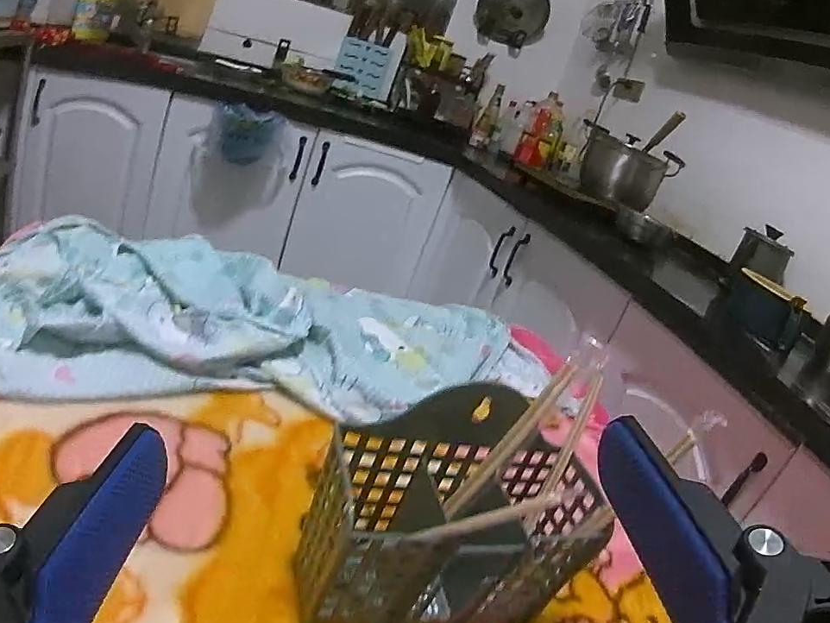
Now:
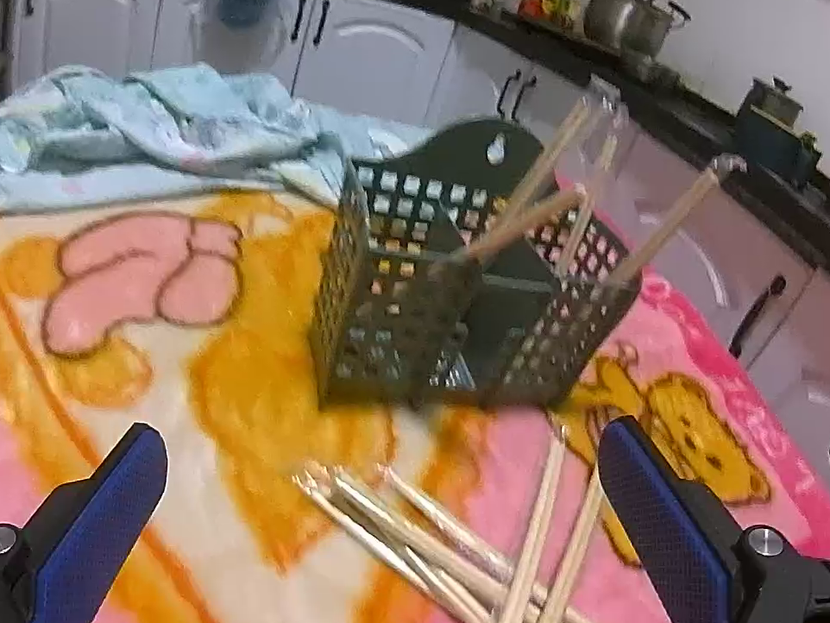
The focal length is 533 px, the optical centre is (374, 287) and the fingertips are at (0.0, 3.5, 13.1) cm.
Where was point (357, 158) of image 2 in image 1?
[345, 417]
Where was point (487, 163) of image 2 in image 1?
[472, 422]
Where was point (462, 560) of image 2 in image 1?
out of view
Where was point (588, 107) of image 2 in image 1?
[578, 367]
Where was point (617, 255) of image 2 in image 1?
[593, 499]
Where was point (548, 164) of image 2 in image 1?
[532, 420]
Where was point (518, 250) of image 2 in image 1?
[492, 529]
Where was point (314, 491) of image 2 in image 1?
out of view
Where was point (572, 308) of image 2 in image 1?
[543, 558]
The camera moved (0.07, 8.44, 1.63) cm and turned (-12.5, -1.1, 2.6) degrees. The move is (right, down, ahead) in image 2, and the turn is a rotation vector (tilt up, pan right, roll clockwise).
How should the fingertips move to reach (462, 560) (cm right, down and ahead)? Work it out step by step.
Same point in image 1: out of view, so can't triangulate
Depth ≈ 22.7 cm
Right of the camera ≈ 4.2 cm
Down from the camera ≈ 13.0 cm
Offset = (right, down, depth) - fingertips = (4.2, 13.0, 22.7) - (0.0, 3.5, 13.1) = (4.2, 9.5, 9.6) cm
Would the fingertips close on that exact spot? no
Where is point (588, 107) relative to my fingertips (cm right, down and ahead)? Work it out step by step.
Same point in image 1: (578, 367)
Lens distortion: too large to triangulate
Depth ≈ 29.1 cm
Right of the camera ≈ 12.9 cm
Down from the camera ≈ -10.9 cm
Offset = (right, down, depth) - fingertips = (12.9, -10.9, 29.1) - (0.0, 3.5, 13.1) = (12.9, -14.4, 16.0) cm
Would the fingertips close on that exact spot? no
